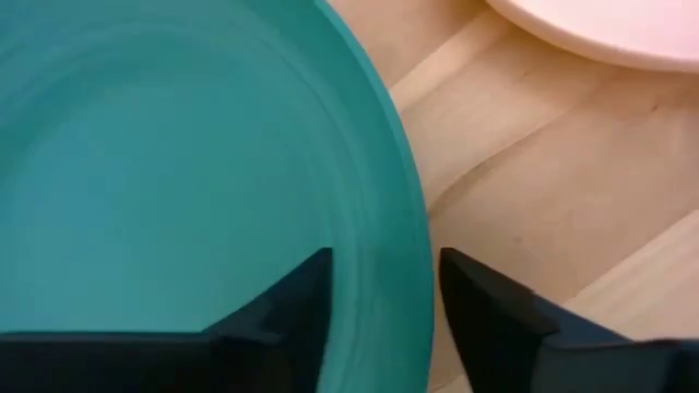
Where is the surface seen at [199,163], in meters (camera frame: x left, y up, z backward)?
(0.060, 0.014, -0.138)

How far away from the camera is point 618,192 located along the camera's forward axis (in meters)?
0.116

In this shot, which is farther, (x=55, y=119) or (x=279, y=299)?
(x=55, y=119)

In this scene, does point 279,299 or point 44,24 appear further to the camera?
point 44,24

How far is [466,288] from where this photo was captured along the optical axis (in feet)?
0.278

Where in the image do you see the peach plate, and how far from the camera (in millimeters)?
(612, 26), 113 millimeters

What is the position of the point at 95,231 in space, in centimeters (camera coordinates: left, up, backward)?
(10.7, -1.3, -14.6)

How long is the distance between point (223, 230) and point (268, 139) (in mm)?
39

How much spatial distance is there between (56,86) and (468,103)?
0.165m

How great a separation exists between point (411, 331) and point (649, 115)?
10.7 centimetres

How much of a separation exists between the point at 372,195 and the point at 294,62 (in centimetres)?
5.6

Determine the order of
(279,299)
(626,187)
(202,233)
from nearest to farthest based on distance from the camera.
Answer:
(279,299), (626,187), (202,233)

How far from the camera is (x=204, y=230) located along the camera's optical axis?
0.451 ft

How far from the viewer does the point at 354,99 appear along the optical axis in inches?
4.96

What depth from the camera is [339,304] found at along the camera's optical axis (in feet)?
0.407

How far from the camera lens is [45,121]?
0.146 m

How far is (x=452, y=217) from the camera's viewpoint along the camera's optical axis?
126mm

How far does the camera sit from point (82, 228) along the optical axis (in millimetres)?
146
